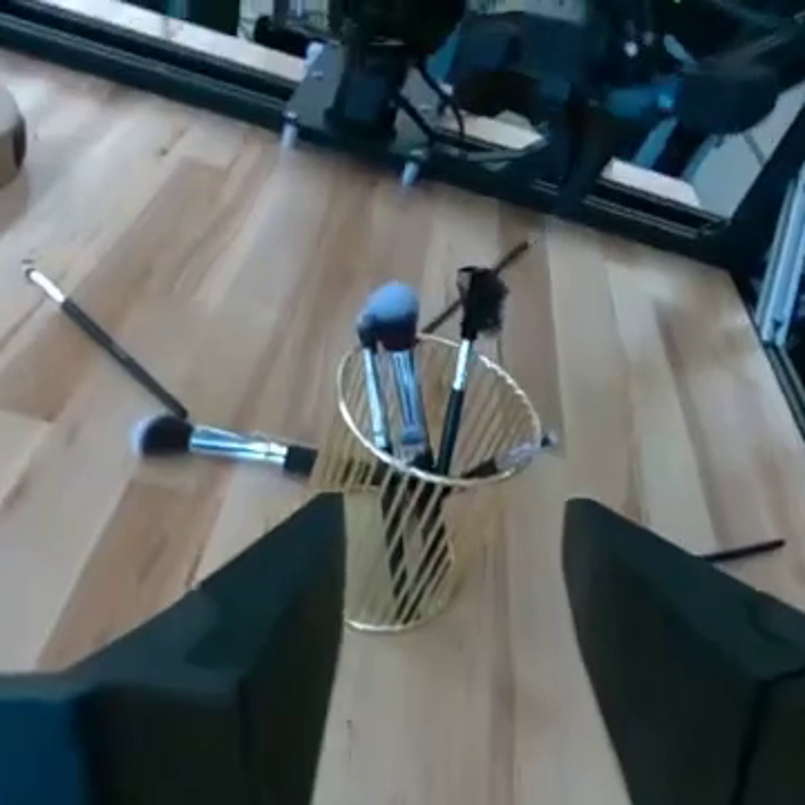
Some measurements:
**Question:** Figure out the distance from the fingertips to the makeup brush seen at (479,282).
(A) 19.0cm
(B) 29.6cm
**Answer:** A

